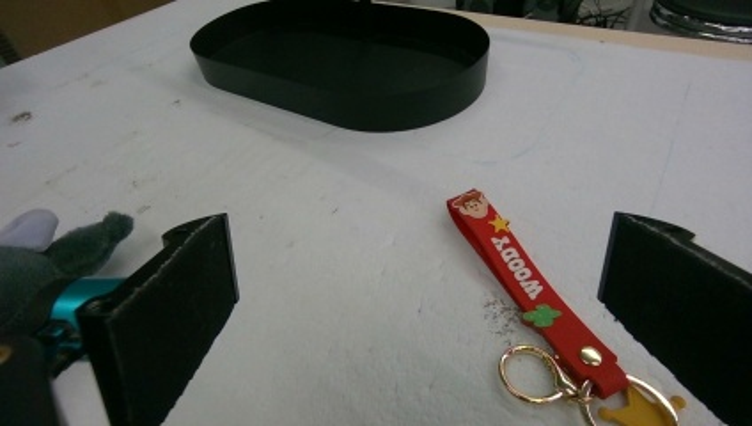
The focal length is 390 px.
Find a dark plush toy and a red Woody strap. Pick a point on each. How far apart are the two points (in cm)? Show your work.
Dark plush toy: pixel (43, 263), depth ≈ 16.8 cm
Red Woody strap: pixel (586, 357), depth ≈ 14.2 cm
Difference across the image ≈ 22.6 cm
Depth difference = 16.8 - 14.2 = 2.6 cm
Distance = √(difference across the image² + depth difference²) = √(22.6² + 2.6²) = 22.7 cm
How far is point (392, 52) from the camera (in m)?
0.36
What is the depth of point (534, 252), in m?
0.19
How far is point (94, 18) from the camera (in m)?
1.56
